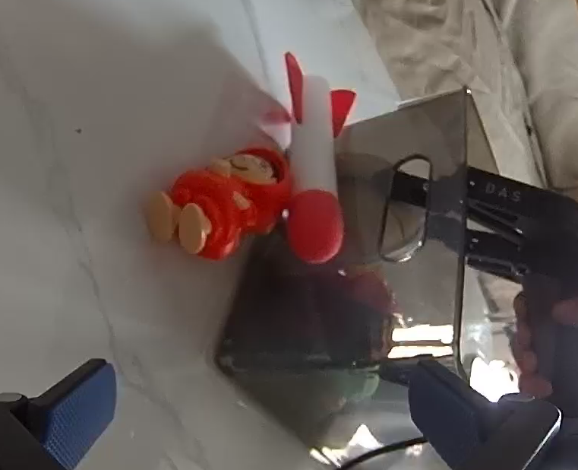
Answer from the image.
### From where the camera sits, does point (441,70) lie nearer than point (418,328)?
No

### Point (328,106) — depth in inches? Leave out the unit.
15.1

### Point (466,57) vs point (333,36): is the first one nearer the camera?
No

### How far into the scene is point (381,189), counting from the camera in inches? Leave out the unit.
13.0

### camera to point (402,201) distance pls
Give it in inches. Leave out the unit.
12.4

